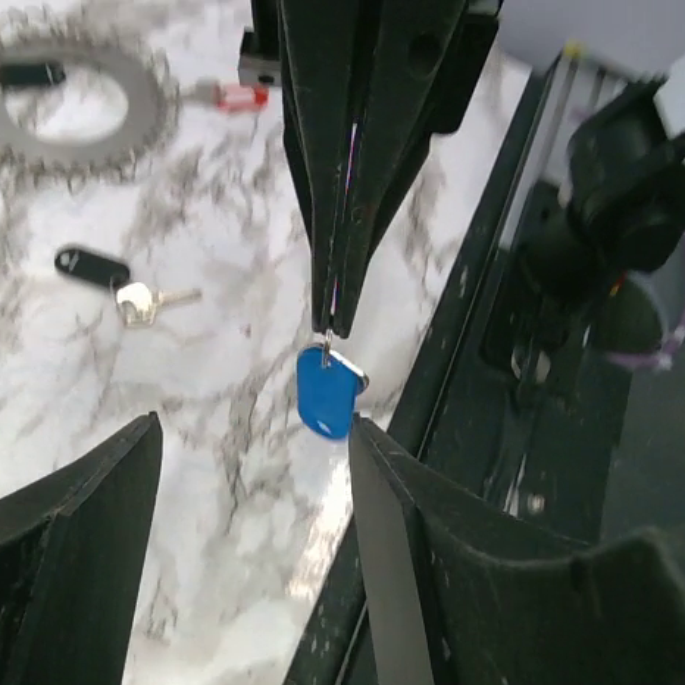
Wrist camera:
> If the blue key at x=331, y=382 were moved to exactly where the black-capped key at x=93, y=268 is, would it look smaller in the photo?
yes
> When the black-capped key at x=93, y=268 is spotted after the blue key at x=331, y=382 during a straight side-to-side glance across the photo, toward which side, right or left, is the glance moving?
left
> Using column numbers that increase to the right, is the column of the blue key at x=331, y=382 the smaller number compared with the black-capped key at x=93, y=268?
no
